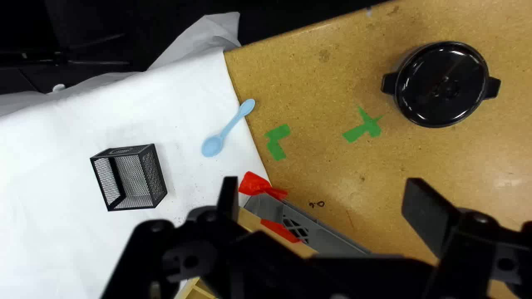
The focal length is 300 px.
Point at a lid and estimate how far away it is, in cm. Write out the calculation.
Location: (440, 74)
Endpoints: (415, 50), (465, 118)
Apparent size = sqrt((465 - 415)^2 + (118 - 50)^2) = 84 px
Actual size: about 12.3 cm
Depth = focal length * actual size / apparent size = 300 * 12.3 / 84 = 43.9 cm
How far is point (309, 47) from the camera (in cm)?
51.0
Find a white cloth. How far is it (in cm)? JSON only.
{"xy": [187, 91], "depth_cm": 55.9}
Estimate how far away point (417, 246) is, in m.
0.610
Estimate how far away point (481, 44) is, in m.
0.478
